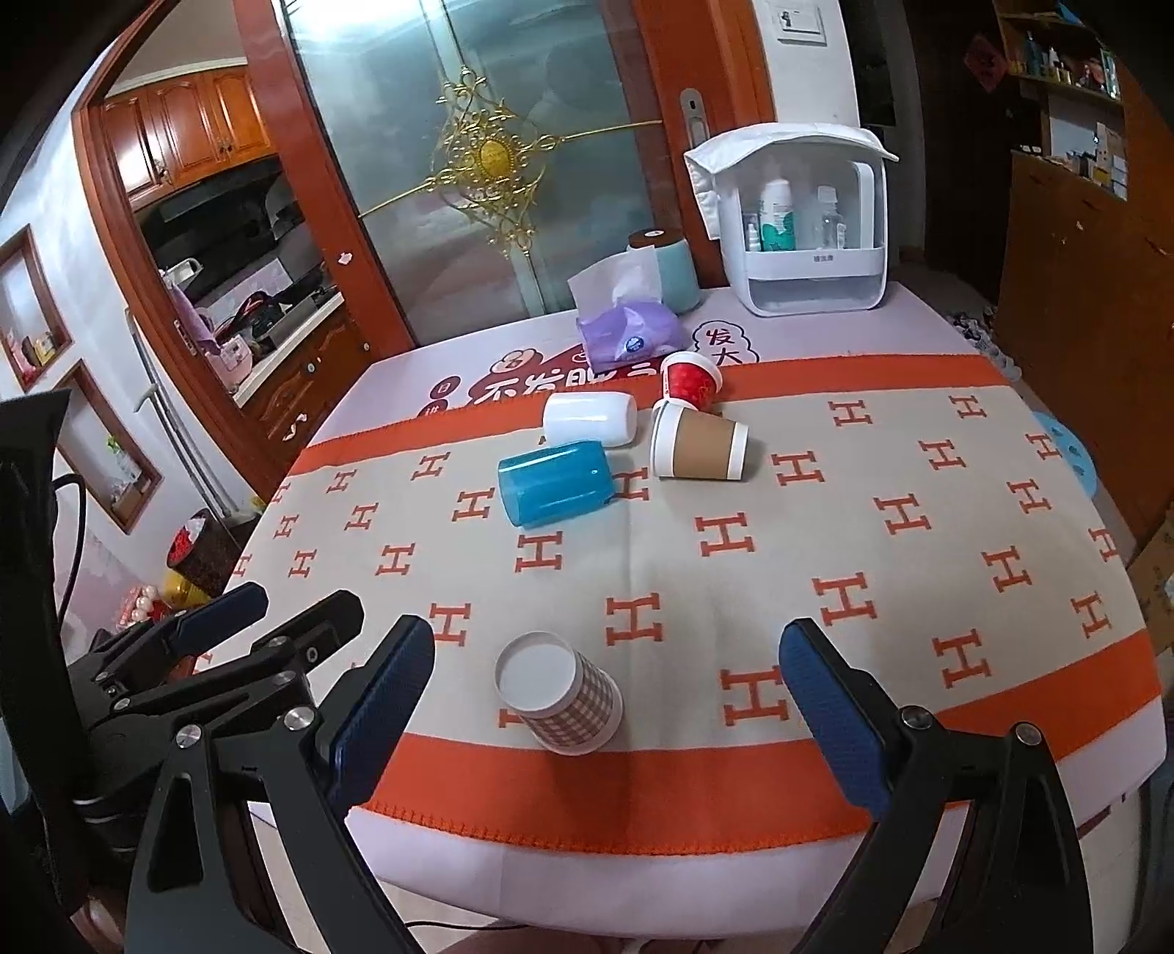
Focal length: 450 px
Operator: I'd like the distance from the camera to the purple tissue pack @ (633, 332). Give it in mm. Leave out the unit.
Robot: 600
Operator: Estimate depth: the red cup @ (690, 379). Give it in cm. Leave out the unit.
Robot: 47.2
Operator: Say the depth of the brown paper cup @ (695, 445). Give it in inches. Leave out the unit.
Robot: 16.3
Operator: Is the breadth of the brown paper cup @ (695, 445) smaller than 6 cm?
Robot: No
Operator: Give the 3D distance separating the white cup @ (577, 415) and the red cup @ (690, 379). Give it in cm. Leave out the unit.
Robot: 13.0
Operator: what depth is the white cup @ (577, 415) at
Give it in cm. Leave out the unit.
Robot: 48.5
